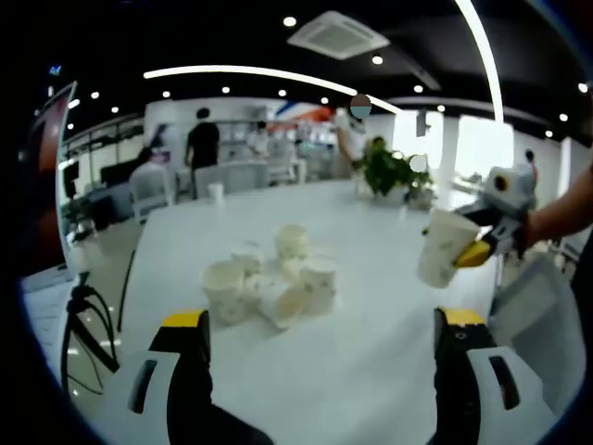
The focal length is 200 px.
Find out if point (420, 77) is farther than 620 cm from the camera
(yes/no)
no
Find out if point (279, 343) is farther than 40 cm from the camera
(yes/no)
no
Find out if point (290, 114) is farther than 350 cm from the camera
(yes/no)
yes
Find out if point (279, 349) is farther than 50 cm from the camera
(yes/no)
no
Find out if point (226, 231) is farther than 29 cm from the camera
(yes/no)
yes
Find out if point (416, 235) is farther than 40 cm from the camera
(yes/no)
yes
